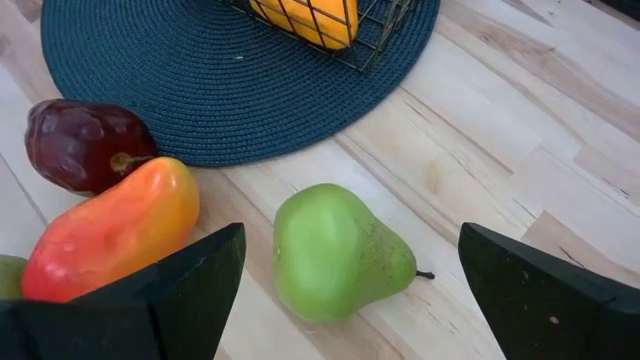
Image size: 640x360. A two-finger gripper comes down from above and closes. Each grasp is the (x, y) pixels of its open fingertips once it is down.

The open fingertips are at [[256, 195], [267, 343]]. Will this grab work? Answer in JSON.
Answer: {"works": false, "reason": "slips"}

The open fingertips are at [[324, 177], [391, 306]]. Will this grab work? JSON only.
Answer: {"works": true}

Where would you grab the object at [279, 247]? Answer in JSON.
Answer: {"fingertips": [[258, 272], [409, 227]]}

